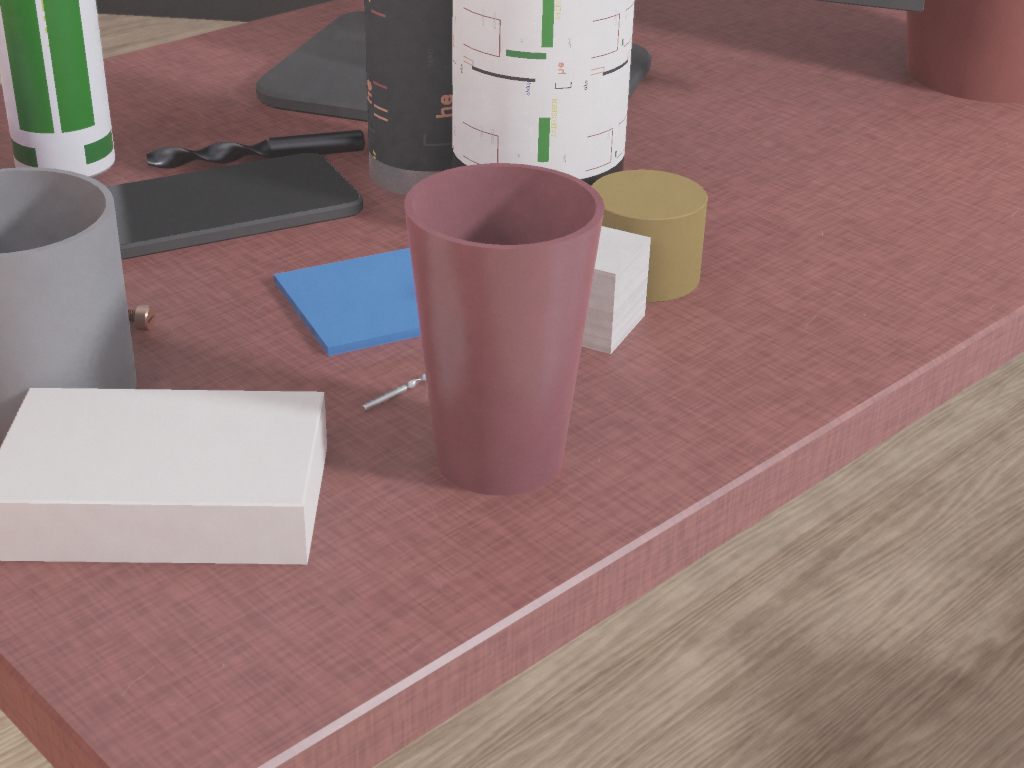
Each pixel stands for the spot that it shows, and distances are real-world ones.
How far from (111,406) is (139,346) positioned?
0.097 m

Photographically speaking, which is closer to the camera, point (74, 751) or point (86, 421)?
point (74, 751)

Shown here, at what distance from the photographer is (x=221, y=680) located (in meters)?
0.500

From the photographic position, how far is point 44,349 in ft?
1.948

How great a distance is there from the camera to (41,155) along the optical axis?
809 millimetres

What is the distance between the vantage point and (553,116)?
726mm

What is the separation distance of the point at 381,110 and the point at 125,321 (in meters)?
0.229

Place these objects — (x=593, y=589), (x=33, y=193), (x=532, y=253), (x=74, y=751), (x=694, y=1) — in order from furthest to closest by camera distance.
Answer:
(x=694, y=1), (x=33, y=193), (x=593, y=589), (x=532, y=253), (x=74, y=751)

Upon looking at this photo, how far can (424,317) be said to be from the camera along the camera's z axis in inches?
22.07

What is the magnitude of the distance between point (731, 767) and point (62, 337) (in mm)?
1227

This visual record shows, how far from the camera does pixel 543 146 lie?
0.734m

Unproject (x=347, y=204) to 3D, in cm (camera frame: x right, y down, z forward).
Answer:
(-8.5, -9.3, 79.3)

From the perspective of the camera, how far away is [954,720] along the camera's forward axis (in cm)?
173.3

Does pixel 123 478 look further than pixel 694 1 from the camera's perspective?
No

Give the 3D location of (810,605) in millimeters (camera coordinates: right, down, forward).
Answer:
(371, 275, 1899)

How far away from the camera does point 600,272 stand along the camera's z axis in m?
0.666

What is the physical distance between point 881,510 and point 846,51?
3.763ft
